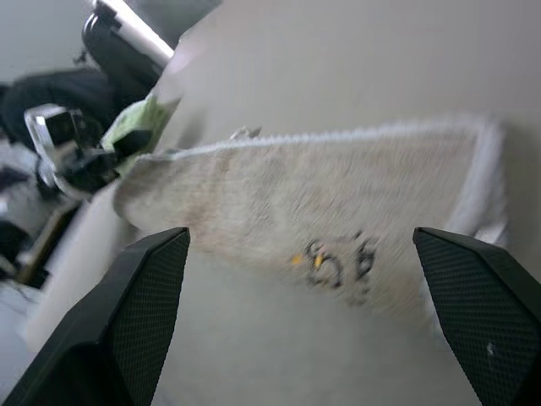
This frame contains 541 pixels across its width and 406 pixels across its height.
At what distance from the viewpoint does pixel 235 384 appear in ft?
0.682

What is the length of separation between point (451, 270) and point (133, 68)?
0.999 m

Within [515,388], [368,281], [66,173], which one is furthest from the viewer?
[66,173]

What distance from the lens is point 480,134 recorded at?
166 mm

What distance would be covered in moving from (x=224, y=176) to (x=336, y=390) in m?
0.190

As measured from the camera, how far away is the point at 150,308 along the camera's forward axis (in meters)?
0.071

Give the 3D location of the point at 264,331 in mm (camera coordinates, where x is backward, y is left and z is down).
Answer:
(-210, 0, 81)

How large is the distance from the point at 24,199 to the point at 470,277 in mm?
491

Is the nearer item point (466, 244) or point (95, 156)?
point (466, 244)

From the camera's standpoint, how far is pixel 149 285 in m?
0.071

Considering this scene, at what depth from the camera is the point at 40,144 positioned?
1.192 ft

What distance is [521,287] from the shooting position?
6.4cm

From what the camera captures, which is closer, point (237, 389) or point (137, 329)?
point (137, 329)

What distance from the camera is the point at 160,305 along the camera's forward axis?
0.076 m

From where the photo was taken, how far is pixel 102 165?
39.7 centimetres

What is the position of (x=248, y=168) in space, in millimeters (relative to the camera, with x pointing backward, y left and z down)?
(-277, 14, -28)

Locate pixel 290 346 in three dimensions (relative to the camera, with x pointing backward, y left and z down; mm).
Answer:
(-192, -15, 83)

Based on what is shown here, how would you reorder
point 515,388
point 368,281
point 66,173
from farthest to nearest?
point 66,173, point 368,281, point 515,388

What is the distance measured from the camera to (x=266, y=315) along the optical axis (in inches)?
8.40

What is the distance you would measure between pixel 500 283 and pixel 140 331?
7.2 centimetres

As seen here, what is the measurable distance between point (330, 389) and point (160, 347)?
0.123 m

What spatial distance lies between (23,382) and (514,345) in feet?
0.277

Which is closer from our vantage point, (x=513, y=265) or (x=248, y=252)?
(x=513, y=265)
